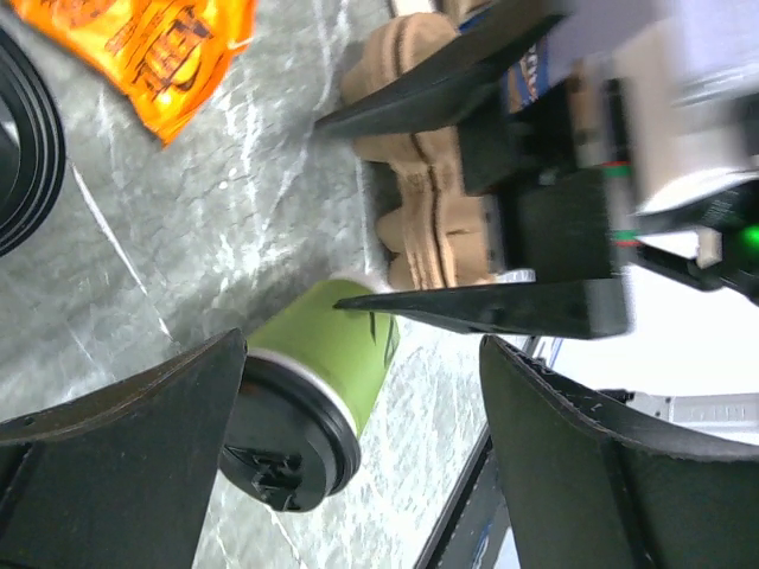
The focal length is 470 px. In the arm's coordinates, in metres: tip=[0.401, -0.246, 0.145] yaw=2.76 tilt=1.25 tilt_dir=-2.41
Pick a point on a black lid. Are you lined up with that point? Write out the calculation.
Black lid: pixel (291, 453)
Going straight down, the gripper lands at: (155, 341)
Offset right in the image ≈ 0.031 m
Offset up in the image ≈ -0.049 m
Image right, in the arm's axes = (cos(yaw), sin(yaw)) = (cos(2.76), sin(2.76)) = (-0.928, 0.372)
Image up, in the arm's axes = (-sin(yaw), cos(yaw)) = (-0.372, -0.928)
Move = offset right × image right + offset up × image up = 0.031 × (-0.928, 0.372) + (-0.049) × (-0.372, -0.928) = (-0.011, 0.057) m
Goal = tip + move = (0.401, -0.246) + (-0.011, 0.057) = (0.390, -0.189) m
Distance to move = √((-0.011)² + 0.057²) = 0.058 m
Lined up (within 0.02 m)? 0.058 ≥ 0.02, so no
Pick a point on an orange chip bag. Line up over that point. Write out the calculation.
Orange chip bag: pixel (167, 52)
Going straight down, the gripper lands at: (155, 341)
Offset right in the image ≈ -0.019 m (measured in the arm's xy plane; from this camera angle, the point appears right of the landing spot)
Offset up in the image ≈ 0.133 m
Image right, in the arm's axes = (cos(yaw), sin(yaw)) = (cos(2.76), sin(2.76)) = (-0.928, 0.372)
Image up, in the arm's axes = (-sin(yaw), cos(yaw)) = (-0.372, -0.928)
Move = offset right × image right + offset up × image up = -0.019 × (-0.928, 0.372) + 0.133 × (-0.372, -0.928) = (-0.032, -0.130) m
Goal = tip + move = (0.401, -0.246) + (-0.032, -0.130) = (0.369, -0.376) m
Distance to move = √((-0.032)² + (-0.130)²) = 0.134 m
Lined up to begin with (within 0.02 m)? 0.134 ≥ 0.02, so no
